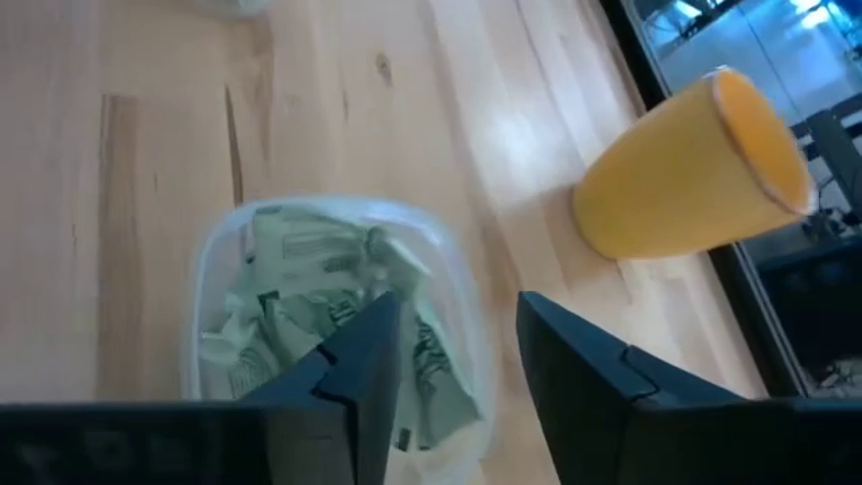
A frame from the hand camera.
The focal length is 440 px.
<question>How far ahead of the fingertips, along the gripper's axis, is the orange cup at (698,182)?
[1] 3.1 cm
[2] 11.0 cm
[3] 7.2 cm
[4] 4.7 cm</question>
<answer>[2] 11.0 cm</answer>
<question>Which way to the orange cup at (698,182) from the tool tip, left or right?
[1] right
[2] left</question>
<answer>[1] right</answer>
